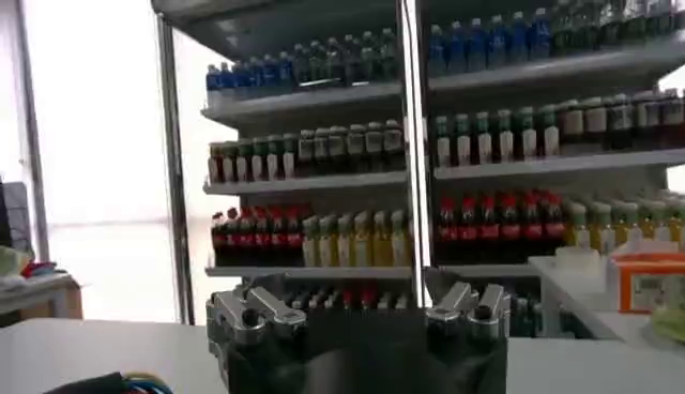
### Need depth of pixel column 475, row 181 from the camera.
about 1.54 metres

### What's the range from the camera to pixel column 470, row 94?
about 1.40 metres

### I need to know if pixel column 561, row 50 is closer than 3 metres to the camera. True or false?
true

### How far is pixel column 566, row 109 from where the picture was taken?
about 1.22 metres

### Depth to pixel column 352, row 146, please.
about 1.41 metres

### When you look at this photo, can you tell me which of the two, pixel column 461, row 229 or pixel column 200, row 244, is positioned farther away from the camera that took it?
pixel column 200, row 244

